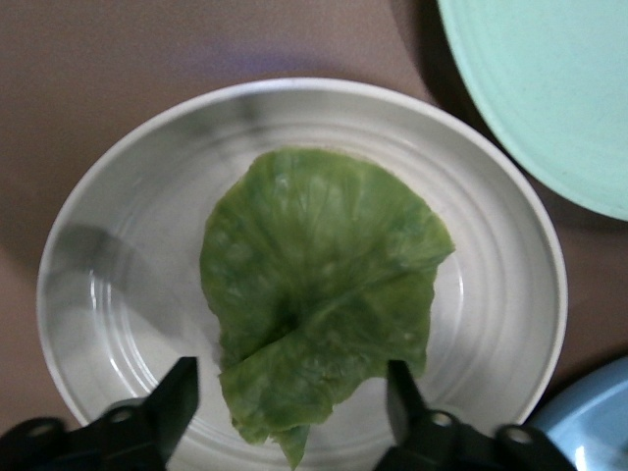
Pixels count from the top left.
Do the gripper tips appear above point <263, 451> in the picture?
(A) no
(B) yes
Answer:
B
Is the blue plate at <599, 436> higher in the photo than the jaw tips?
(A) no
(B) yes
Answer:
A
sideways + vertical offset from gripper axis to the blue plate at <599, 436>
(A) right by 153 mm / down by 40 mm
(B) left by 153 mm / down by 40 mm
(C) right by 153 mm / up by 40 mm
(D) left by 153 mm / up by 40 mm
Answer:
A
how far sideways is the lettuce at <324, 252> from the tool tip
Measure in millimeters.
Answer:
right by 13 mm
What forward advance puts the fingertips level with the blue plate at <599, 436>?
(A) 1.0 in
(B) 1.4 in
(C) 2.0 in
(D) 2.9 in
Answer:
A
